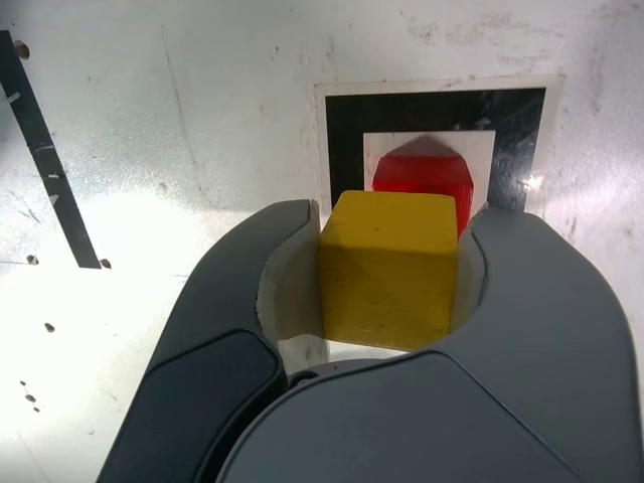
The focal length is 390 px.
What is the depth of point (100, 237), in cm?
26.3
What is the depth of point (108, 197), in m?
0.245
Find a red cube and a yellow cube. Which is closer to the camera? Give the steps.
Red cube: pixel (430, 175), depth ~ 16.2 cm
Yellow cube: pixel (387, 244), depth ~ 10.8 cm
Comparison: 10.8 < 16.2
Answer: yellow cube
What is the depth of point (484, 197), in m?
0.194
